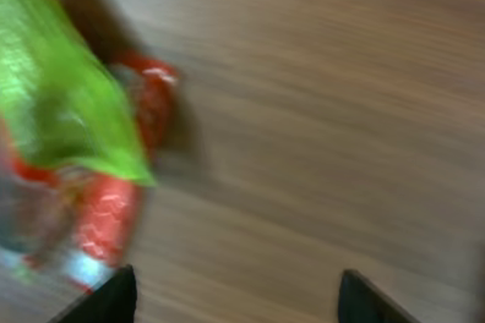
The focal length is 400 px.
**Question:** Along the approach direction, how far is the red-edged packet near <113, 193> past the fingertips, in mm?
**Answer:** Close to 129 mm.

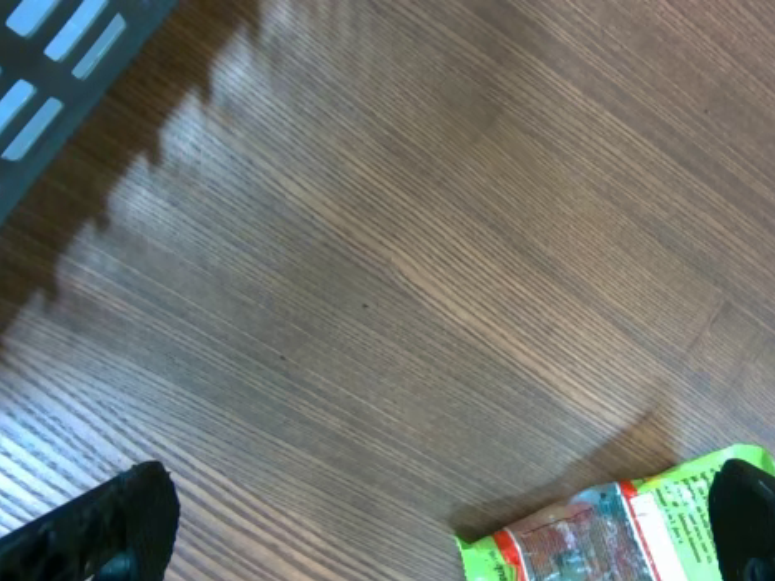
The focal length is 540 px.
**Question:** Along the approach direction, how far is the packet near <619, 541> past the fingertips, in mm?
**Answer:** Close to 118 mm.

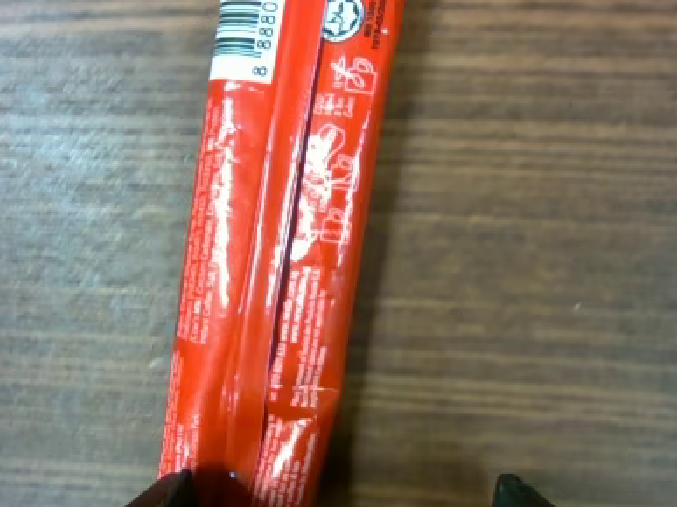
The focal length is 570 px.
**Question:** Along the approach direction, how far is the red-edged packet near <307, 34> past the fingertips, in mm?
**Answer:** Close to 22 mm.

